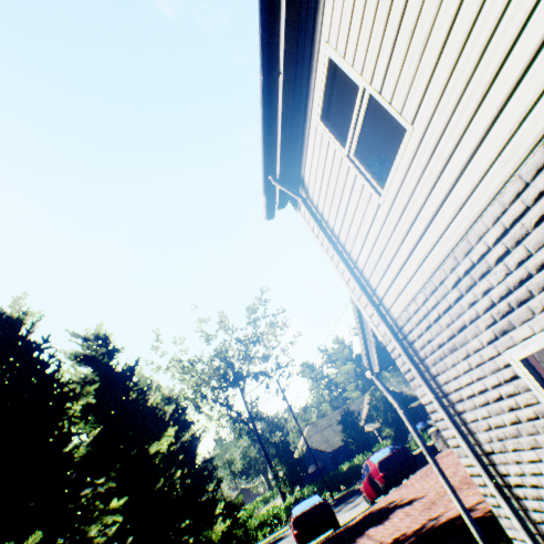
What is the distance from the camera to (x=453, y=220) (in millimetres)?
3091

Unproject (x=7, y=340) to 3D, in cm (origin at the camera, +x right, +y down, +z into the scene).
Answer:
(-571, 146, 788)

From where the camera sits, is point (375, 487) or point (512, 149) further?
point (375, 487)

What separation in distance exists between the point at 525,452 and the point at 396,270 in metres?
2.18

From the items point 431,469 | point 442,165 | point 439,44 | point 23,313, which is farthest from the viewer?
point 431,469

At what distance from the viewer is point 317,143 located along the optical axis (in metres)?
4.87

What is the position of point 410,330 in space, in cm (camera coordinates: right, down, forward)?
(178, 73, 447)

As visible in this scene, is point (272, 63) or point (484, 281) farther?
point (272, 63)

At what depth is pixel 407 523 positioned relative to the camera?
895 cm

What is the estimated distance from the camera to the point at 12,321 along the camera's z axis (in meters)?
7.94

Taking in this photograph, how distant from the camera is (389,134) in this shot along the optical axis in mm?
6673

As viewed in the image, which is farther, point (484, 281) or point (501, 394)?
point (501, 394)

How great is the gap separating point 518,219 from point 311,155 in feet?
10.6

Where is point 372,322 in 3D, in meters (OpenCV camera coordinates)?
(1.55, 0.76, 5.39)

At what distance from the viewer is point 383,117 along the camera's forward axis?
621 cm

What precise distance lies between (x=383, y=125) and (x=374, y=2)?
361cm

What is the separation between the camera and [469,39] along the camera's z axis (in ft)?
7.68

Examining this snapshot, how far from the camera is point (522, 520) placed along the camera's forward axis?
12.2 ft

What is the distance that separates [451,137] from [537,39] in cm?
85

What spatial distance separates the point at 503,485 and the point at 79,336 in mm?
14391

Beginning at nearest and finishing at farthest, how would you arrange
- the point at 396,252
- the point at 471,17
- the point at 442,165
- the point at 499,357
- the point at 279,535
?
the point at 471,17 → the point at 442,165 → the point at 499,357 → the point at 396,252 → the point at 279,535

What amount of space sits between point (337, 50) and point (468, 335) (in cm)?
325

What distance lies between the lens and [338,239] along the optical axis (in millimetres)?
5406
